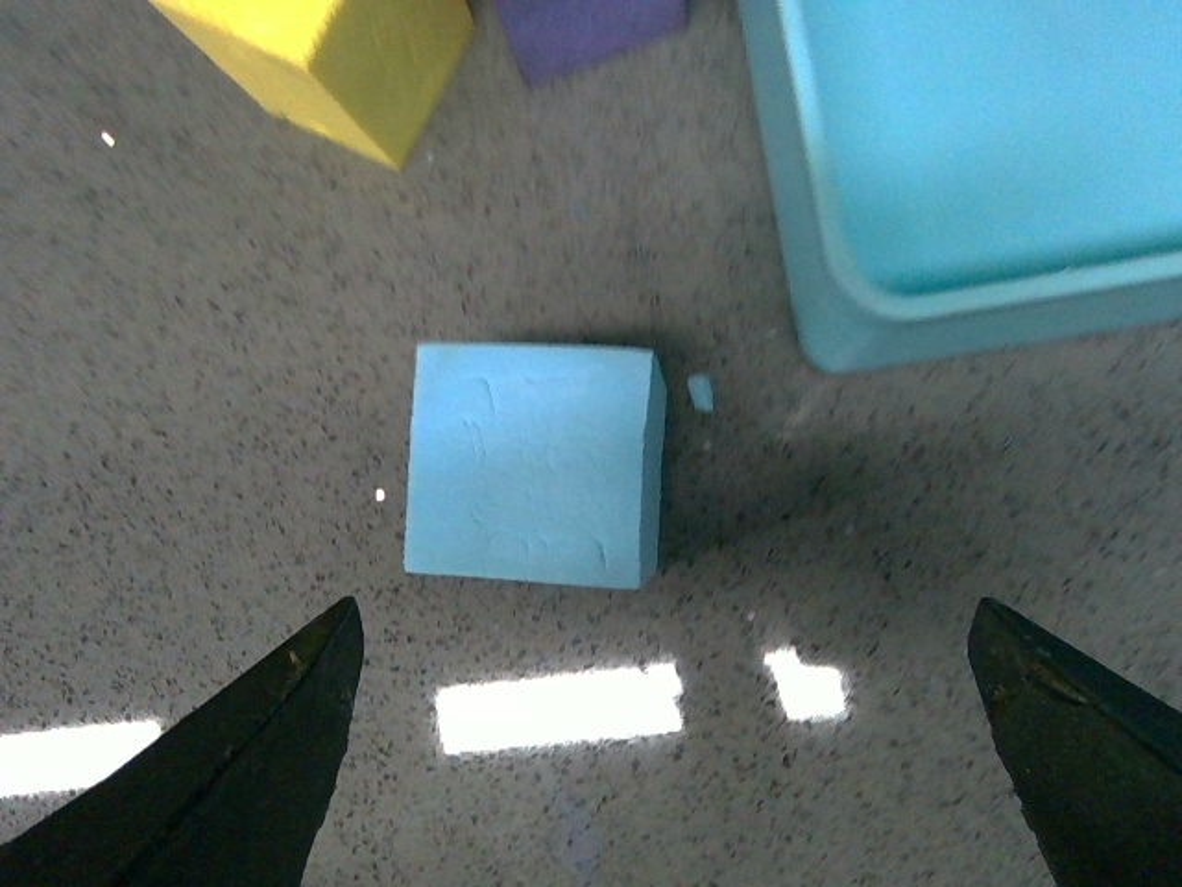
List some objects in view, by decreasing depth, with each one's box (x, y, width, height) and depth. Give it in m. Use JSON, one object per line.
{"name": "yellow block", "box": [151, 0, 322, 168], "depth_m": 0.221}
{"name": "light blue cube", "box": [404, 344, 263, 245], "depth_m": 0.182}

